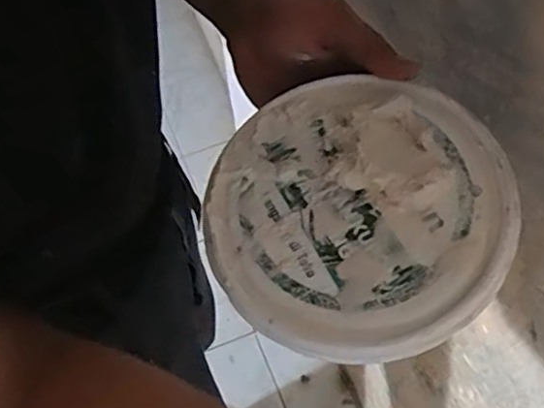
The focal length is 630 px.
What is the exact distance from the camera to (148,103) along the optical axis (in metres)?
0.514

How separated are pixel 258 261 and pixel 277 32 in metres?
0.163

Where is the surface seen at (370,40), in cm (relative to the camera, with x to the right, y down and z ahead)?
(6.2, -10.3, 39.6)

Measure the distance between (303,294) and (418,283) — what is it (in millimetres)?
63

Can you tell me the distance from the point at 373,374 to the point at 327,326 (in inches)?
35.19

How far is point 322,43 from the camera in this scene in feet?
1.350

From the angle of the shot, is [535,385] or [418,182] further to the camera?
[535,385]

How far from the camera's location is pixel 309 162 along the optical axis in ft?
1.243

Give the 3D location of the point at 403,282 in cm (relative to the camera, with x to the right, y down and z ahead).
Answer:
(7.2, 4.3, 33.9)

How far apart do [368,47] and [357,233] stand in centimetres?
12.3

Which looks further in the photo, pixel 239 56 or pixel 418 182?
pixel 239 56

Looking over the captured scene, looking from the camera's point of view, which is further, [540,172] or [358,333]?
[540,172]

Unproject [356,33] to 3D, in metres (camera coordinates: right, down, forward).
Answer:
(0.054, -0.109, 0.403)

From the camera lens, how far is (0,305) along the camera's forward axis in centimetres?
38.0

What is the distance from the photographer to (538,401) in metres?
0.566

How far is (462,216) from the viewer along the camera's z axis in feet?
1.143

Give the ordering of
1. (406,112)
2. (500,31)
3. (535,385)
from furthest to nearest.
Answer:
(535,385) → (500,31) → (406,112)

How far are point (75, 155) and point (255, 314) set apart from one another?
0.650 feet

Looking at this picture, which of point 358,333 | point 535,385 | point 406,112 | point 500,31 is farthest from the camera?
point 535,385

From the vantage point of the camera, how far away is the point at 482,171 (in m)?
0.356

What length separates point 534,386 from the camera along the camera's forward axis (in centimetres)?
56.3

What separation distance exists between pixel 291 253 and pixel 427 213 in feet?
0.263

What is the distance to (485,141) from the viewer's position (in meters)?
0.364
